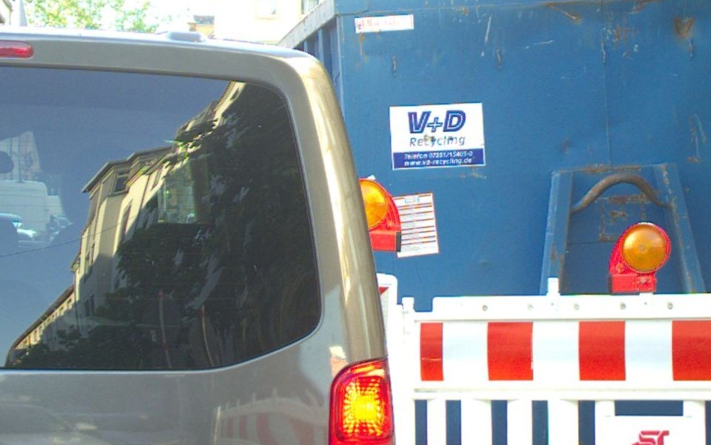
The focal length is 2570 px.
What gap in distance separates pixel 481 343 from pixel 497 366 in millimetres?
122

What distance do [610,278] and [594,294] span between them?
11cm

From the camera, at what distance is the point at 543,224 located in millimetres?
12251

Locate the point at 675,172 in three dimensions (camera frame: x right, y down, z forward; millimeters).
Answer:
(1528, -236, 12327)

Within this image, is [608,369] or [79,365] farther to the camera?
[608,369]

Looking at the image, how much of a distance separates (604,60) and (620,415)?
169cm

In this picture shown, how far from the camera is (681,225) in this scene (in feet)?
40.5

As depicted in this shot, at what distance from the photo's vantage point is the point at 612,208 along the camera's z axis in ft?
39.7

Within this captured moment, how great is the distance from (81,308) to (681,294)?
7670 millimetres

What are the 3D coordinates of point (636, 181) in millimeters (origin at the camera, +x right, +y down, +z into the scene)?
(1339, -194, 12314)

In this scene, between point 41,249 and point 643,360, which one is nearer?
point 41,249

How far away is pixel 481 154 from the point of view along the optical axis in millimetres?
12243

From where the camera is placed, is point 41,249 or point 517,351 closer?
point 41,249

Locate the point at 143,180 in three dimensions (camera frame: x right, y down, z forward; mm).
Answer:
(-416, -82, 5035)

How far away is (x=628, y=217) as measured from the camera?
40.4ft

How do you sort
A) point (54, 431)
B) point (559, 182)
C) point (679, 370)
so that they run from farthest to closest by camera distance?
point (559, 182)
point (679, 370)
point (54, 431)

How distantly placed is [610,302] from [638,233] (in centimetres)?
35

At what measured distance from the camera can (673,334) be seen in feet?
35.1

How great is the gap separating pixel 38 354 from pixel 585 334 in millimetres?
6071

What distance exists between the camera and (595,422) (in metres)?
12.3

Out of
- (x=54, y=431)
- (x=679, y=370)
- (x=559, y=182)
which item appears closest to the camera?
(x=54, y=431)

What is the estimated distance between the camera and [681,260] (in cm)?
1229

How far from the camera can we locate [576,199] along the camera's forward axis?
12220mm
